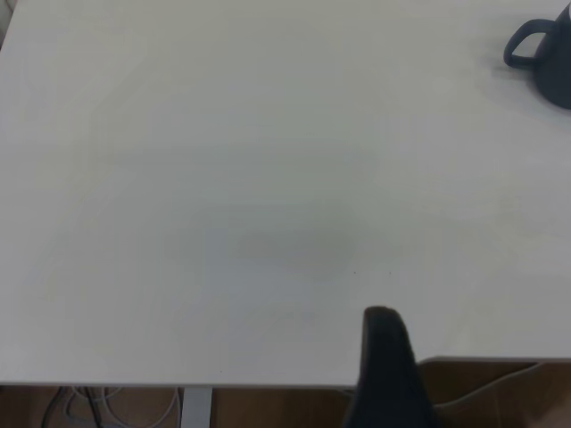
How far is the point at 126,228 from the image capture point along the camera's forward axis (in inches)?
20.01

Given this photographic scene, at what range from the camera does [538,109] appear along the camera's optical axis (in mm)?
566

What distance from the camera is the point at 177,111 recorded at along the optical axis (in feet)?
1.855

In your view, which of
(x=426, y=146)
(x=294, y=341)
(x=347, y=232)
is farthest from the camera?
(x=426, y=146)

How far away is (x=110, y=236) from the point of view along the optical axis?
0.505 meters

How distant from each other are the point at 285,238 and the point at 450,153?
7.35 inches

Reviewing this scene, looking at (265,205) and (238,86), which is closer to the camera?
(265,205)

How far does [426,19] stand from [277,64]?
0.178m

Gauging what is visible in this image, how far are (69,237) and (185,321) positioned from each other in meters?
0.137

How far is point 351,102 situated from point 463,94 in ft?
0.387

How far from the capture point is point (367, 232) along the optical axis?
0.506 metres

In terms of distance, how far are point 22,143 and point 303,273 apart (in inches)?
12.23

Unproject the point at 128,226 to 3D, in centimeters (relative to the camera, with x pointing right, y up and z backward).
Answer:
(-15.2, -0.5, -50.9)

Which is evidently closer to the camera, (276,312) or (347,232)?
(276,312)

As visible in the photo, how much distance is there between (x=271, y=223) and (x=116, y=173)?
161 mm

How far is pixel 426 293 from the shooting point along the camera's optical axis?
48.1cm

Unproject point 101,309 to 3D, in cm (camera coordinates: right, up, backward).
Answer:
(-16.4, -7.7, -47.5)

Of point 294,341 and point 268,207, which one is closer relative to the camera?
point 294,341

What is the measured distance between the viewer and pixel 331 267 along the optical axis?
1.613ft

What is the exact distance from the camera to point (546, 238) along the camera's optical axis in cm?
50.3

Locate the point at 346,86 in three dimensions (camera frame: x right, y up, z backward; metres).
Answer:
(0.058, 0.142, -0.579)

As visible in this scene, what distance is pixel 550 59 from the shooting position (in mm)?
543

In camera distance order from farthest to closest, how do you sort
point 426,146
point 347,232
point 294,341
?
point 426,146 > point 347,232 > point 294,341
